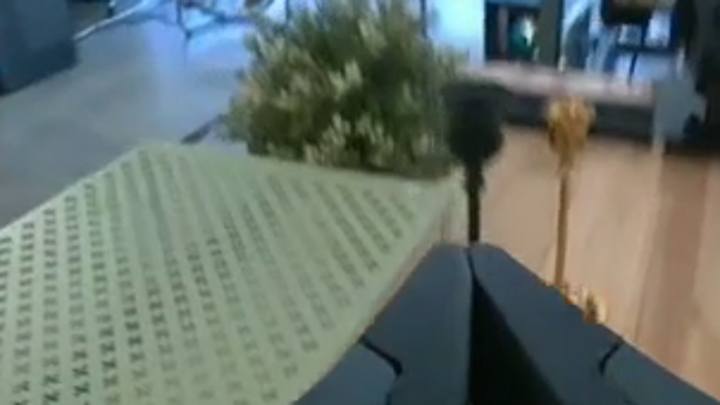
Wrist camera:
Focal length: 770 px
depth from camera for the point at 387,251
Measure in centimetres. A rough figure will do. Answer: 41 cm
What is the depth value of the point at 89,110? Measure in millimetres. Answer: 3017 mm
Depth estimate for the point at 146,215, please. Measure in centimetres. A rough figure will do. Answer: 46 cm
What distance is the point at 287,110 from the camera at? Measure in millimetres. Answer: 522 mm
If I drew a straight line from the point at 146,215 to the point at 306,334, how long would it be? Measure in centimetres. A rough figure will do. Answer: 16 cm
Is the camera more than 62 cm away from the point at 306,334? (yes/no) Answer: no
